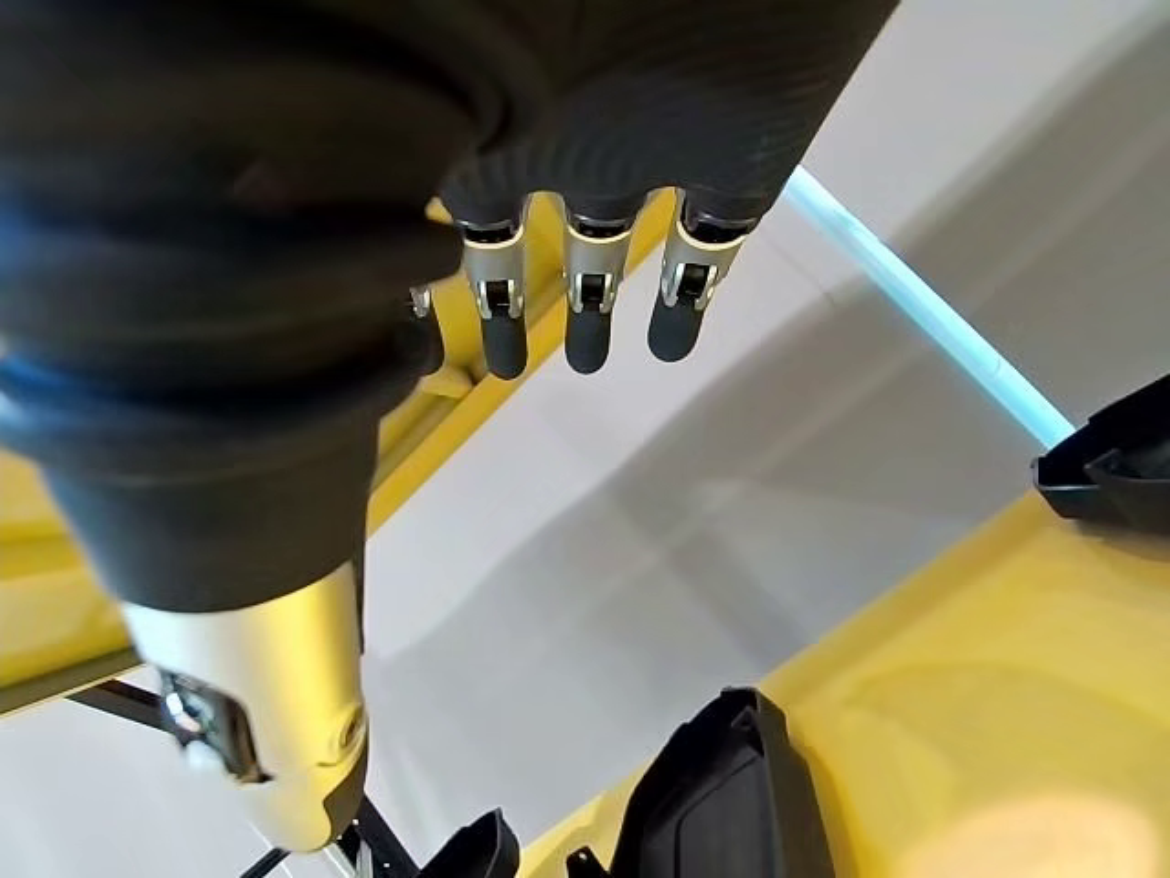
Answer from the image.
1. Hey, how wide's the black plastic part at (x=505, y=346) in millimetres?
About 14 millimetres
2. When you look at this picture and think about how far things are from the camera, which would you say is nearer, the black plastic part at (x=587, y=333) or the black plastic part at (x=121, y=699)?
The black plastic part at (x=587, y=333)
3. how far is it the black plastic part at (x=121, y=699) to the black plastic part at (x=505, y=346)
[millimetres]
About 541 millimetres
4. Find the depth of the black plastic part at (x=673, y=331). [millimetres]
About 164 millimetres
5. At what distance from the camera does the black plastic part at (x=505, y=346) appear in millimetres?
About 182 millimetres
